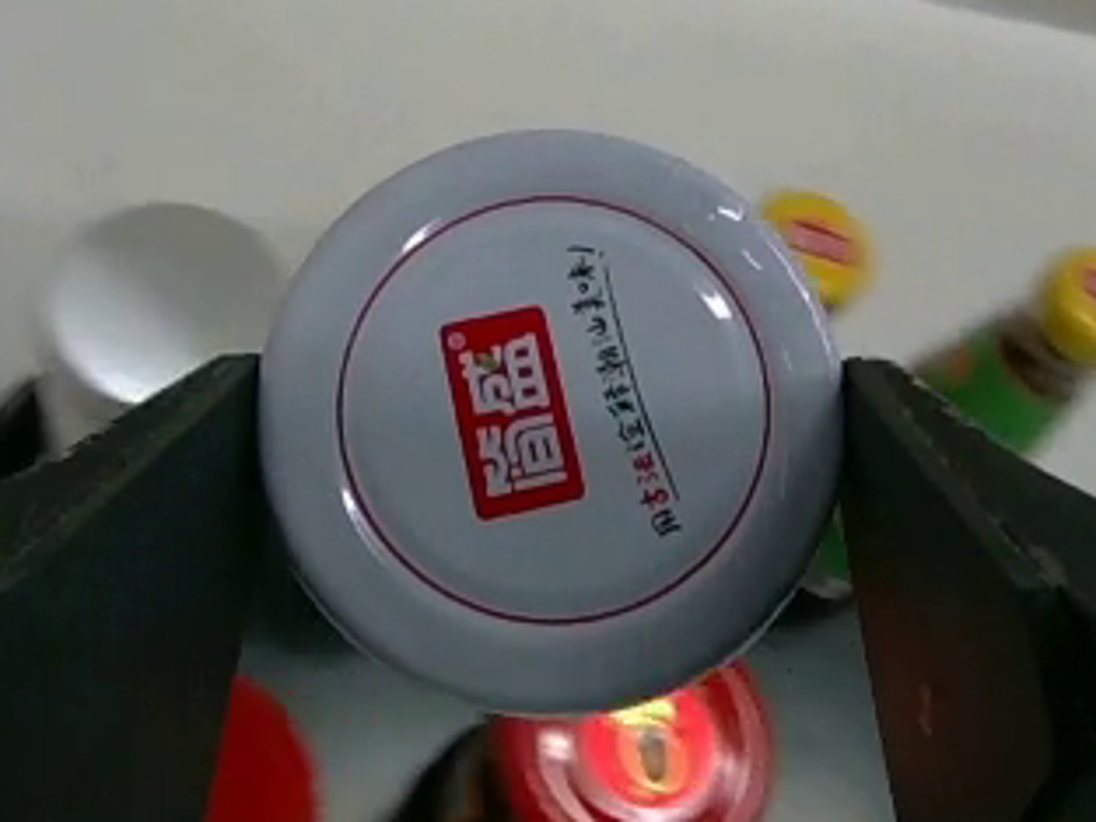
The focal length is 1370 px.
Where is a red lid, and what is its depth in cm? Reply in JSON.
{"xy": [642, 795], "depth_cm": 32.2}
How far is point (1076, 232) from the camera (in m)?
0.649
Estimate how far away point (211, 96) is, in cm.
53.9
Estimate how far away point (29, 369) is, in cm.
45.8
